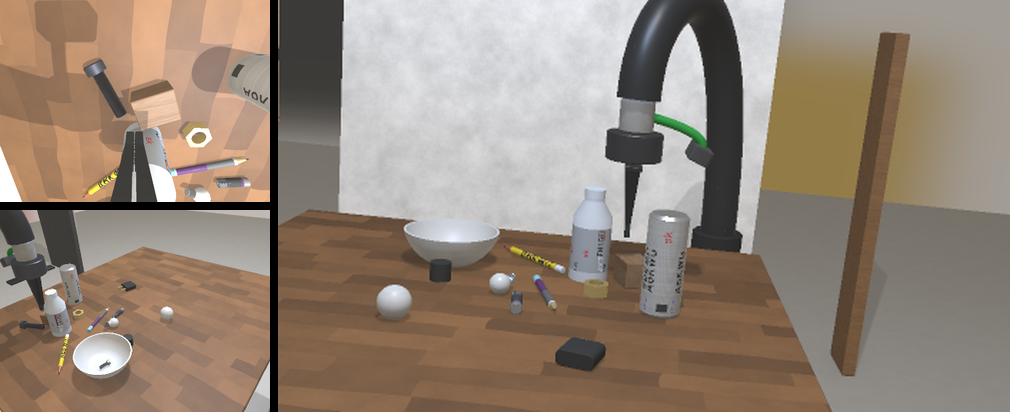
Checking: how far is the battery located at (232,182) from pixel (182,78)? (in m)
0.203
Give the depth of pixel (210,35) relative to the camera. (in m)
0.163
Where along the depth axis is the block located at (155,105), counting from the camera? (in m)
0.157
Would pixel (203,81) be farther from the viewpoint than the bulb located at (198,194)?
no
Depth-wise, which is further back, the bottle located at (155,164) or pixel (23,133)?
pixel (23,133)
